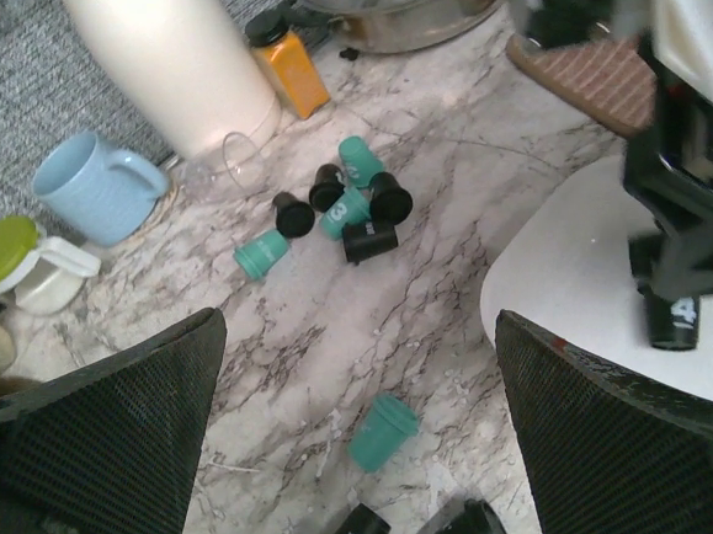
the spot at x=159, y=425 distance from lens: 0.106 m
shallower of the spot at x=647, y=436 and the spot at x=277, y=407: The spot at x=647, y=436
farther one between the spot at x=607, y=148 and the spot at x=270, y=30: The spot at x=270, y=30
